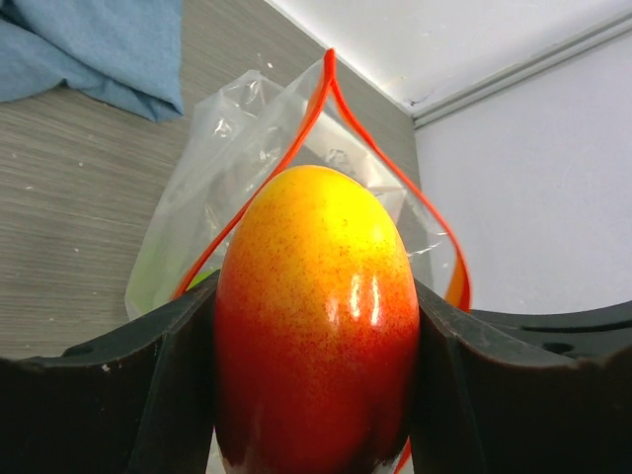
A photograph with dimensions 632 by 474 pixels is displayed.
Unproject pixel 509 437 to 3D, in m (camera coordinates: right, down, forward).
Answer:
(0.032, 0.033, 0.063)

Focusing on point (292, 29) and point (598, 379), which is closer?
point (598, 379)

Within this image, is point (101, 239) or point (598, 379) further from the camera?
point (101, 239)

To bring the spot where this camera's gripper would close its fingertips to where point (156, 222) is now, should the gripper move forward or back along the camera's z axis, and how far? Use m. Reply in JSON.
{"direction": "forward", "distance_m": 0.182}

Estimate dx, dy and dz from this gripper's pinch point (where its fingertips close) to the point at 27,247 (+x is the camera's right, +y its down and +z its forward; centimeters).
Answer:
(-20.0, -1.1, 11.8)

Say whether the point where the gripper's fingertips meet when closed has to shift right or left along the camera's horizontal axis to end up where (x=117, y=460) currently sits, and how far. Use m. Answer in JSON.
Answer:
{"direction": "left", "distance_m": 0.034}

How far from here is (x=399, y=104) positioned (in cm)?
79.2

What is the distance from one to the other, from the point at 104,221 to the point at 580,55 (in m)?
0.779

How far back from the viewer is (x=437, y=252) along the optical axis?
2.488 ft

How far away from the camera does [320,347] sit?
81 millimetres

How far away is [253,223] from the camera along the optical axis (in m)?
0.098

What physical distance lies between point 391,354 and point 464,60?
757 millimetres

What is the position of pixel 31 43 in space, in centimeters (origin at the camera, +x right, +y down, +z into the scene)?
(-20.1, -13.7, 27.0)

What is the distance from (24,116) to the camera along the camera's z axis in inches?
11.22

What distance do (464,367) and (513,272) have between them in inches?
26.38

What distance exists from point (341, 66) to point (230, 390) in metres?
0.649

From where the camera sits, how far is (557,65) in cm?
68.3

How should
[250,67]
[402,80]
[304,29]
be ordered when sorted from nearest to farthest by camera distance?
[250,67]
[304,29]
[402,80]

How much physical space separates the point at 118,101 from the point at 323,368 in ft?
1.107

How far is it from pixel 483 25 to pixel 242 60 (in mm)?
421

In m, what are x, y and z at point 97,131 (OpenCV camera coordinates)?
(-0.184, -0.090, 0.322)

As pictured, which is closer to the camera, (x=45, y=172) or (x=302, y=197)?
(x=302, y=197)

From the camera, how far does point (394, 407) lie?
0.090 meters

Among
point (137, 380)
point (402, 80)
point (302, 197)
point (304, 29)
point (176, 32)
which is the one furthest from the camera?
point (402, 80)

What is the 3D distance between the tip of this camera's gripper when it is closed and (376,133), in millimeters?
581

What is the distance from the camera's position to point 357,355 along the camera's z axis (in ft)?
0.273

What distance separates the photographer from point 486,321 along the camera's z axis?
0.498 ft
